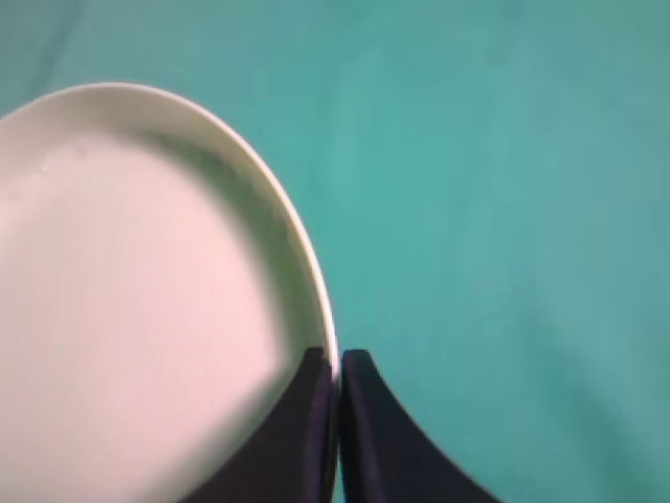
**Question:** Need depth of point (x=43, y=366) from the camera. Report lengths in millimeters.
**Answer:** 136

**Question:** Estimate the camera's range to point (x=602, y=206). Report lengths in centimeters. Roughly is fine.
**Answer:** 27

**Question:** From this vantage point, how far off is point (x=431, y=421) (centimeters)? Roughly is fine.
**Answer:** 26

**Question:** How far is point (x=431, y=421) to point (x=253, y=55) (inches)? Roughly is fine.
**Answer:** 9

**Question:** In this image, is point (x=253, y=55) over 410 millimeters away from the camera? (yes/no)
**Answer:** No.

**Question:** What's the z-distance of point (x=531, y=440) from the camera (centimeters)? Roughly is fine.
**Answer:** 26

